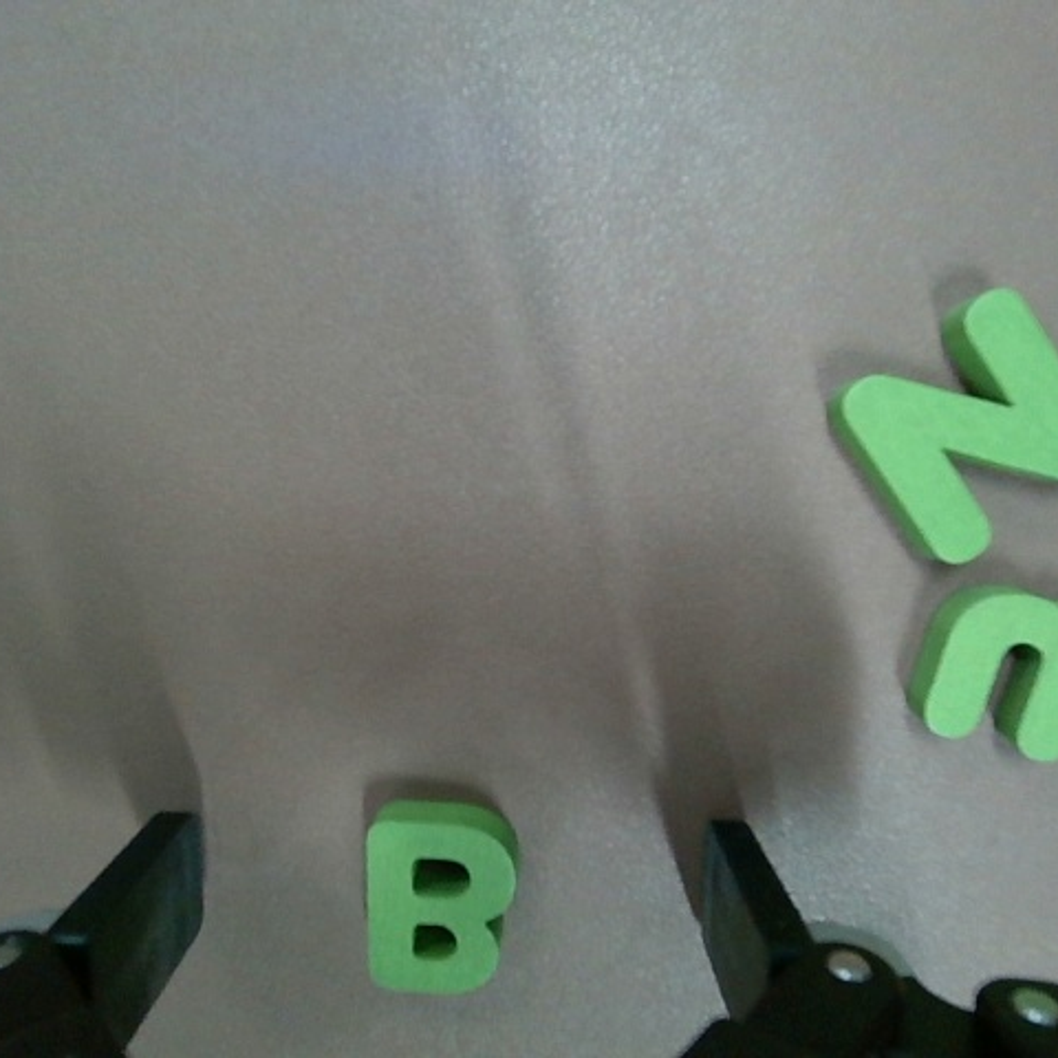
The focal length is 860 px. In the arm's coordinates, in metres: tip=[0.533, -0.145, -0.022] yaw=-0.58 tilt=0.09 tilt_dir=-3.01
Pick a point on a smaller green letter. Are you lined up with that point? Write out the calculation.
Smaller green letter: at (444, 858)
Where the gripper would land: (453, 861)
Error right in the image ≈ 0.001 m
Error up in the image ≈ 0.010 m
Image right, in the arm's axes = (cos(yaw), sin(yaw)) = (cos(-0.58), sin(-0.58)) = (0.836, -0.548)
Image up, in the arm's axes = (-sin(yaw), cos(yaw)) = (0.548, 0.836)
Move = error right * image right + error up * image up = 0.001 * (0.836, -0.548) + 0.010 * (0.548, 0.836) = (0.006, 0.008) m
New position = tip + move = (0.533, -0.145) + (0.006, 0.008) = (0.539, -0.137) m
Distance to move = sqrt(0.006^2 + 0.008^2) = 0.010 m
Lined up (within 0.02 m)? 0.010 < 0.02, so yes
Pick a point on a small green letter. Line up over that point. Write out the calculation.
Small green letter: at (1056, 644)
Where the gripper would land: (453, 861)
Error right in the image ≈ 0.096 m
Error up in the image ≈ 0.049 m
Image right, in the arm's axes = (cos(yaw), sin(yaw)) = (cos(-0.58), sin(-0.58)) = (0.836, -0.548)
Image up, in the arm's axes = (-sin(yaw), cos(yaw)) = (0.548, 0.836)
Move = error right * image right + error up * image up = 0.096 * (0.836, -0.548) + 0.049 * (0.548, 0.836) = (0.107, -0.012) m
New position = tip + move = (0.533, -0.145) + (0.107, -0.012) = (0.640, -0.157) m
Distance to move = sqrt(0.107^2 + (-0.012)^2) = 0.108 m
Lined up before the move (within 0.02 m)? 0.108 >= 0.02, so no
